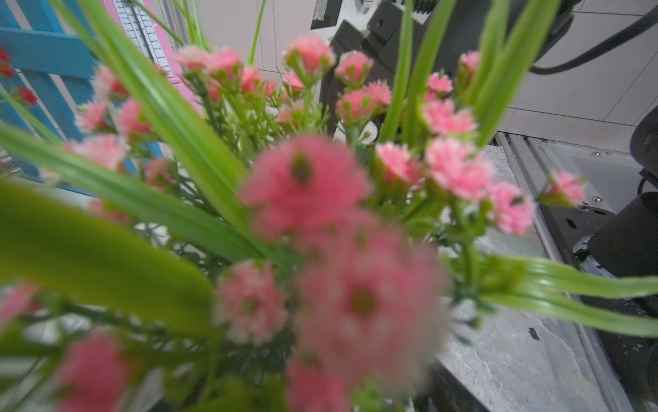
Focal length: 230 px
estimated 3D distance, pixel column 587, row 134 to pixel column 447, row 362 = 46.8 cm.
camera depth of pixel column 491, row 332 = 16.3 cm.
pixel column 486, row 318 distance from viewpoint = 16.9 cm.
